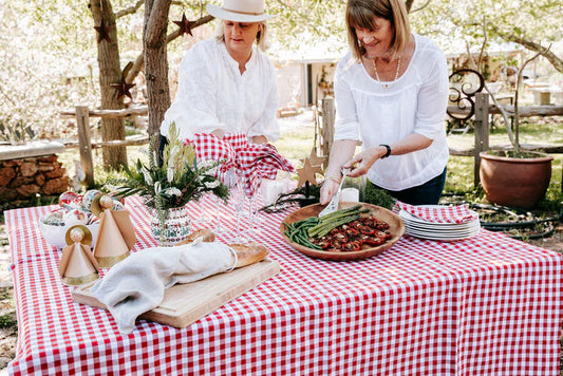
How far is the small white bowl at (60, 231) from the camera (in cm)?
190.0
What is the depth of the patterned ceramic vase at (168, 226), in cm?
191.2
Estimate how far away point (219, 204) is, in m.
2.12
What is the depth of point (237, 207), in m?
2.01
